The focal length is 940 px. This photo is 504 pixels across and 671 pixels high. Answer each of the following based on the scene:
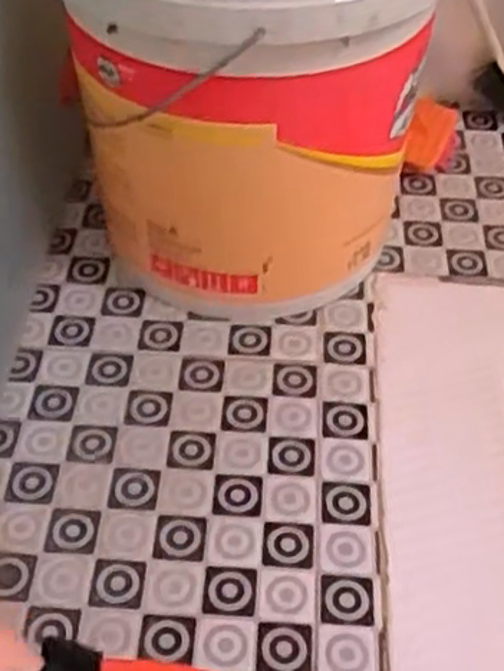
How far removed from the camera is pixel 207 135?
2.071 ft

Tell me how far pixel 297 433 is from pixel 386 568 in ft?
0.41

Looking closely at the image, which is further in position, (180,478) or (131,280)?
(131,280)

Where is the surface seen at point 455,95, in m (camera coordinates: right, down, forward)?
(0.199, -0.235, 0.914)

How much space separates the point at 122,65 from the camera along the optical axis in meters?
0.62

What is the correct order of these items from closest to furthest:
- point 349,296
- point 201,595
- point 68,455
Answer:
1. point 201,595
2. point 68,455
3. point 349,296

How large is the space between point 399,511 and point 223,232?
0.24 meters

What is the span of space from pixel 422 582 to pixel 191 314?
0.943 ft

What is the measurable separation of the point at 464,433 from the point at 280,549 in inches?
6.80

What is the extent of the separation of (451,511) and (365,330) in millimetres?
172

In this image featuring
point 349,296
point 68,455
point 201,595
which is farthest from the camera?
point 349,296

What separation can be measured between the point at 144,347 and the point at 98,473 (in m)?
0.12

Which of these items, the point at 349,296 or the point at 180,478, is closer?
the point at 180,478

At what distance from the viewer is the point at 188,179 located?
0.68m

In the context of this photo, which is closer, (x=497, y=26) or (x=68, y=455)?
(x=68, y=455)

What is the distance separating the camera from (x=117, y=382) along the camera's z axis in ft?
2.42

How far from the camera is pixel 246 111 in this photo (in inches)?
24.91

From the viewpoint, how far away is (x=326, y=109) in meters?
0.64

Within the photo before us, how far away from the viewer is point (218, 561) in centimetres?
63.0

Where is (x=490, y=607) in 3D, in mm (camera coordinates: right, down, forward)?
(155, 177, 616)

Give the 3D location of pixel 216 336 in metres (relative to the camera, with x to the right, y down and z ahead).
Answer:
(-0.029, 0.000, 0.759)

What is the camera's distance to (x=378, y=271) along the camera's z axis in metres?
0.81

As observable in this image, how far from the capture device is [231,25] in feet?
1.83
